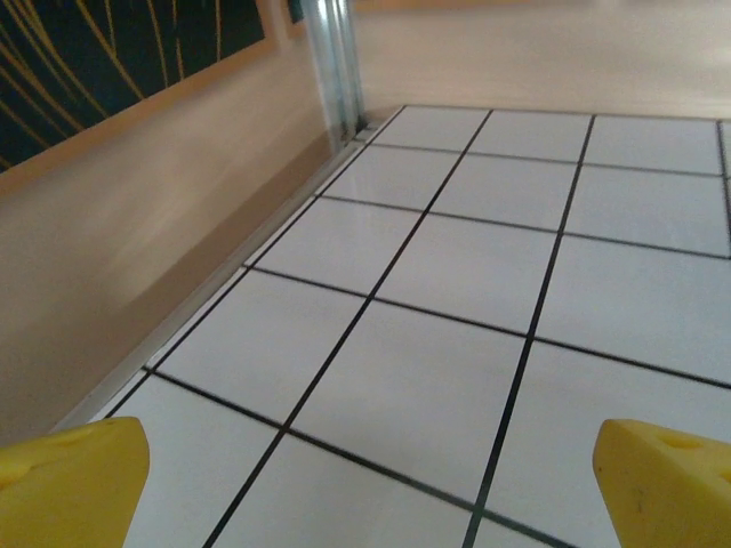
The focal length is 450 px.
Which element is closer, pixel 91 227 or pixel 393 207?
pixel 91 227

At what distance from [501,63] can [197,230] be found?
333mm

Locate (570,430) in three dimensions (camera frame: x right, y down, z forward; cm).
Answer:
(9.5, 7.1, 20.5)

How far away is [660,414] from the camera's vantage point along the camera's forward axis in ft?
0.672

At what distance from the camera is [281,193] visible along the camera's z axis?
47.3cm

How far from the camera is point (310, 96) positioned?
0.491 metres

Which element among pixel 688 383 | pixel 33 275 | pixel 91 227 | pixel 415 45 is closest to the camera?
pixel 688 383

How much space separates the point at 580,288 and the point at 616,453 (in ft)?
0.665

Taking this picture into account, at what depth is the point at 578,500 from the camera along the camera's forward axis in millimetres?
183

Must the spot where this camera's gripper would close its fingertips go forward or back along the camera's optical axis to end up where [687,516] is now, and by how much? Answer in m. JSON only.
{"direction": "back", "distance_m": 0.025}

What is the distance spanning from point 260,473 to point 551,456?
0.435ft

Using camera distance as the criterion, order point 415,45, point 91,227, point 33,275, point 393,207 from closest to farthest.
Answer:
point 33,275 → point 91,227 → point 393,207 → point 415,45

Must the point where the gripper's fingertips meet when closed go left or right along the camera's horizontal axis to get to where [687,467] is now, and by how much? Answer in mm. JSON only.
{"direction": "right", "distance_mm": 49}

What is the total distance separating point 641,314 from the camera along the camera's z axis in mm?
249

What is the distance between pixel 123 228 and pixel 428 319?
225 mm

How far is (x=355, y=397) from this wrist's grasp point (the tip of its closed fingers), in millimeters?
145

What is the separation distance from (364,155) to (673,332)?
300mm

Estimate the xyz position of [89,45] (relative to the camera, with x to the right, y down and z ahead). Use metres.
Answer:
(-0.172, -0.146, 0.281)

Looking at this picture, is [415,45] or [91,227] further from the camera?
[415,45]

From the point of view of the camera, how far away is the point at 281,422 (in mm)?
231

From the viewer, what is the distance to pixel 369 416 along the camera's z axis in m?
0.227

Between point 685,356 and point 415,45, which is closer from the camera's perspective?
point 685,356

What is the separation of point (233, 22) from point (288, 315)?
0.265 meters

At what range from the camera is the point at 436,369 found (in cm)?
24.2

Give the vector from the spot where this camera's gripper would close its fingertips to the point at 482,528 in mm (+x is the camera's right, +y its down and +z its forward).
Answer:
(47, 67, 87)

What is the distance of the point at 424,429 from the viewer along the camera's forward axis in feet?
0.712

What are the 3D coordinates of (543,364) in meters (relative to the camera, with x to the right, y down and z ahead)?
(0.094, 0.046, 0.234)
